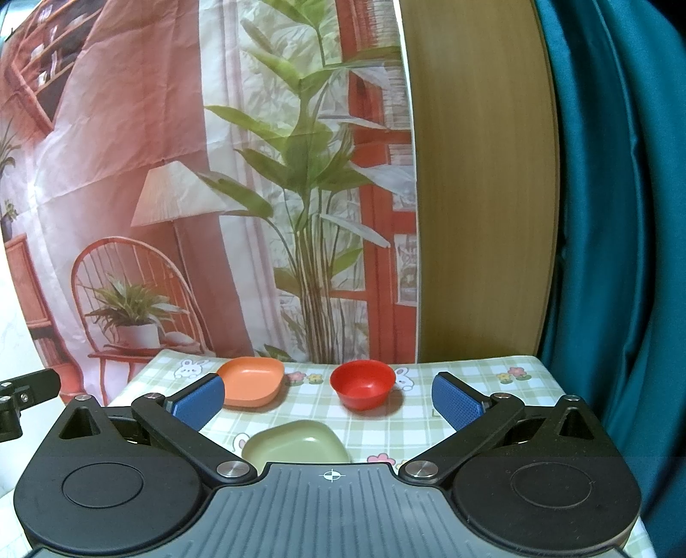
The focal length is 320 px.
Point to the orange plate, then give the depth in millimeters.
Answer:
[253,382], 644 millimeters

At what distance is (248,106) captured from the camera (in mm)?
521

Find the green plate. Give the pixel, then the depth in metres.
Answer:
(296, 444), 0.475 metres

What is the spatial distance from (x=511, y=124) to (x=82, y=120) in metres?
0.966

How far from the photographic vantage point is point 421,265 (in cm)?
63.6

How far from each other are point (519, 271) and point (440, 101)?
1.277 feet

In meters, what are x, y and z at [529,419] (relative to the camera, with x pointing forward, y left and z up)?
(0.074, -0.057, -0.034)

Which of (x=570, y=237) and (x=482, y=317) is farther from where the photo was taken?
(x=482, y=317)

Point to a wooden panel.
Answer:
(480,193)

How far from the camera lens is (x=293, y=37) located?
0.461 metres

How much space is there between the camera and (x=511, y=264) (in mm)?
602

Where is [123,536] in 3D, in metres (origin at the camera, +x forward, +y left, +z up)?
(0.032, 0.032, -0.037)

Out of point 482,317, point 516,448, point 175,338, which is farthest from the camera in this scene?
point 175,338

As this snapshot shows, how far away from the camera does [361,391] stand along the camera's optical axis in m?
0.589

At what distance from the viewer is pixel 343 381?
592 millimetres

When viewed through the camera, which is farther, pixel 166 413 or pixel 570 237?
pixel 570 237

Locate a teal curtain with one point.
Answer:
(622,215)

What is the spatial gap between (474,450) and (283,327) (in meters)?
0.693

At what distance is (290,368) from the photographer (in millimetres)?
702

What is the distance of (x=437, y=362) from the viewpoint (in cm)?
71.2

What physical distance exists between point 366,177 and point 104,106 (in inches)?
24.85

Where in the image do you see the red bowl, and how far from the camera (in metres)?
(363, 384), 0.599 metres
